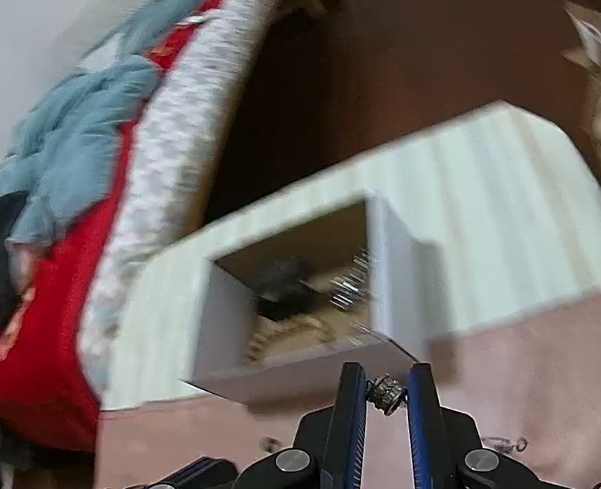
Question: which is deeper point (251, 221) or point (373, 350)
Answer: point (251, 221)

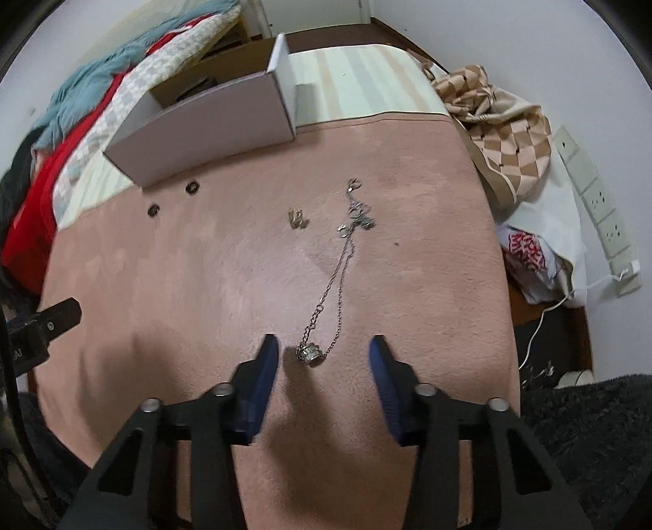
Question: which is deeper point (432, 191) or point (388, 455)
Answer: point (432, 191)

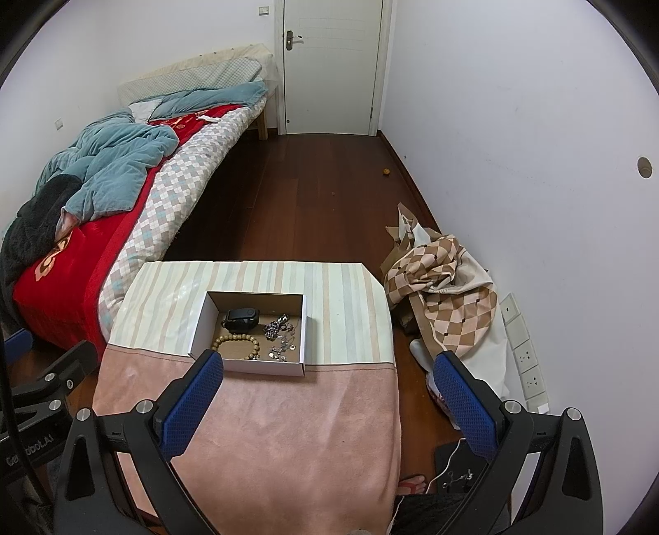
Question: which is deeper point (457, 138) or point (374, 405)
Answer: point (457, 138)

